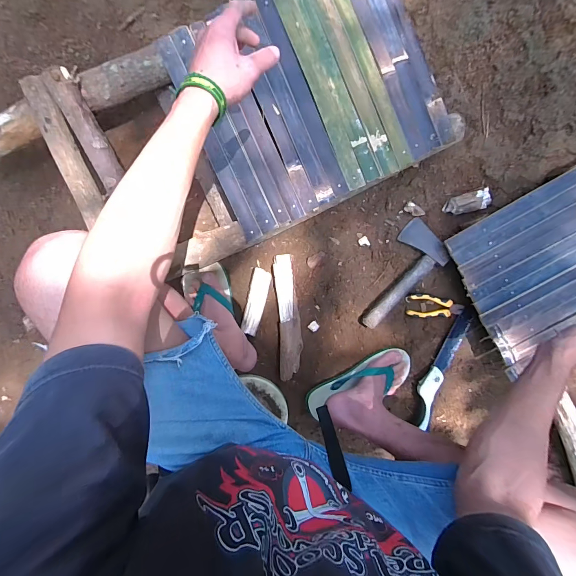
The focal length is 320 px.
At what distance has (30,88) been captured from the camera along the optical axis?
0.555 metres

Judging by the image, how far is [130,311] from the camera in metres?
0.281

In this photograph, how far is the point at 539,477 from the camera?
0.413 metres

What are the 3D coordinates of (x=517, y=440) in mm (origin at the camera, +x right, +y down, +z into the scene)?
(317, 211, 445)

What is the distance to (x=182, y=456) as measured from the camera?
425mm

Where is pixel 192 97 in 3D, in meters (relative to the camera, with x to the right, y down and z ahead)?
(-0.102, -0.202, 0.343)

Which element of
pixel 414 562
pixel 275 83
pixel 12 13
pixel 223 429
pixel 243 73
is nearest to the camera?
pixel 414 562

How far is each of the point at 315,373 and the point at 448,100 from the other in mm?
695

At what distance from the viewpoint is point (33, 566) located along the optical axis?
5.83 inches

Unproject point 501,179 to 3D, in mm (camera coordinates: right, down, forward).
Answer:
(488, -249, 738)

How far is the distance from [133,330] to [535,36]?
97.8 centimetres

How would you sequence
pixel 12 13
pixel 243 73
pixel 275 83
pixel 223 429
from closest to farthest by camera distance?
pixel 243 73 < pixel 223 429 < pixel 275 83 < pixel 12 13

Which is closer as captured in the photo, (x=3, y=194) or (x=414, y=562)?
(x=414, y=562)

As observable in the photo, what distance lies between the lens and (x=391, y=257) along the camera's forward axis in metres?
0.759

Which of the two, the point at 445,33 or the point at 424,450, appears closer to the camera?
the point at 424,450

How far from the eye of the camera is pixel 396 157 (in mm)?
643

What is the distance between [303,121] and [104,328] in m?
0.542

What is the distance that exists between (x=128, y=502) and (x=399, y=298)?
65.3cm

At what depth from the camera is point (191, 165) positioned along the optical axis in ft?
1.130

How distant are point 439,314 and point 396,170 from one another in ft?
1.144

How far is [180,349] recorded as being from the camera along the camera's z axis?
401 mm

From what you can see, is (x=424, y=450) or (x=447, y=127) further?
(x=447, y=127)

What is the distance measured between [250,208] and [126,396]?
46.9 cm
